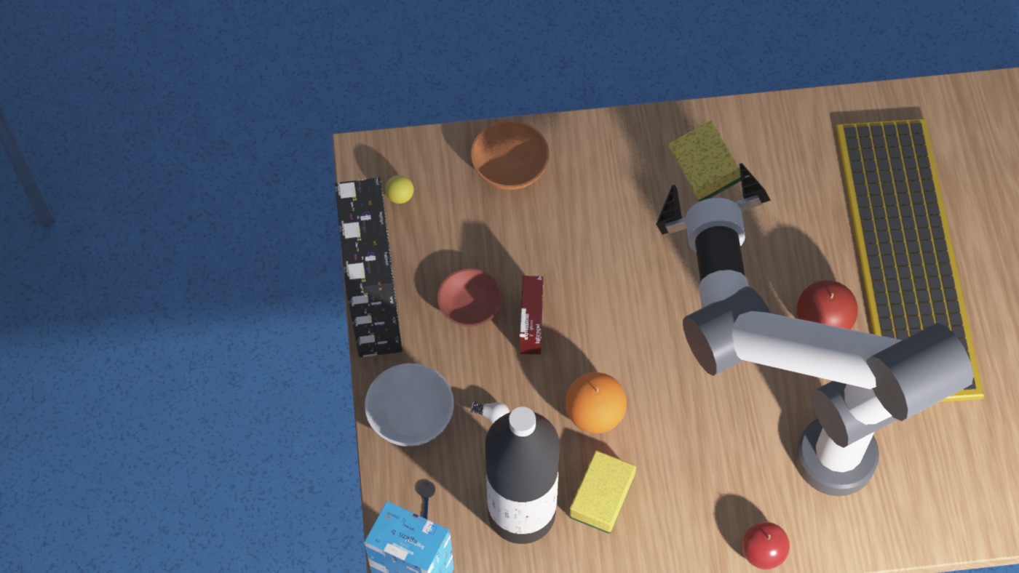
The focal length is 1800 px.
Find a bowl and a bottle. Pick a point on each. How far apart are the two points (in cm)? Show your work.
Bowl: at (469, 297), depth ~ 246.4 cm
Bottle: at (522, 475), depth ~ 209.9 cm
Offset across the image ~ 21.7 cm
Depth offset = 246.4 - 209.9 = 36.5 cm
Distance = sqrt(offset across the image**2 + depth offset**2) = sqrt(21.7**2 + 36.5**2) = 42.5 cm
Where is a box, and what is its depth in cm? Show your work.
Location: (531, 315)
Opposite edges: (530, 353), (533, 275)
Size in pixels = sqrt((533 - 530)**2 + (353 - 275)**2) = 78 px
Real size ~ 10.4 cm
Distance = focal length * real size / size in pixels = 1800 * 10.4 / 78 = 240.0 cm
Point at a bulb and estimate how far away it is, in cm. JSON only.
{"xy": [490, 410], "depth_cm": 236.5}
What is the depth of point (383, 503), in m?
2.33
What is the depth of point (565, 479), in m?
2.35
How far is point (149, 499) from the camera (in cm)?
327.4
